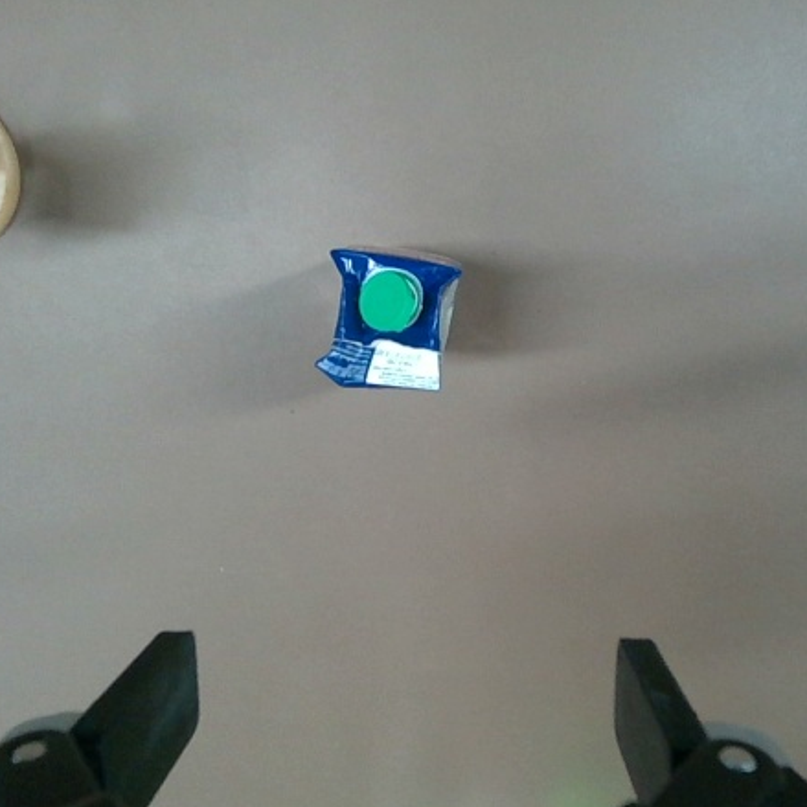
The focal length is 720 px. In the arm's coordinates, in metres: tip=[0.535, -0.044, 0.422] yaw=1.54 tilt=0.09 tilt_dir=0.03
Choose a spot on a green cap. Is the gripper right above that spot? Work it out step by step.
Green cap: pixel (392, 291)
Going straight down, the gripper lands at: (436, 391)
Offset right in the picture ≈ -0.017 m
Offset up in the picture ≈ 0.085 m
Picture right, in the arm's axes = (cos(yaw), sin(yaw)) = (cos(1.54), sin(1.54)) = (0.031, 1.000)
Picture up, in the arm's axes = (-sin(yaw), cos(yaw)) = (-1.000, 0.031)
Move = offset right × picture right + offset up × picture up = -0.017 × (0.031, 1.000) + 0.085 × (-1.000, 0.031) = (-0.086, -0.014) m
Goal = tip + move = (0.535, -0.044) + (-0.086, -0.014) = (0.449, -0.058) m
Distance to move = √((-0.086)² + (-0.014)²) = 0.087 m
Lined up (within 0.02 m)? 0.087 ≥ 0.02, so no
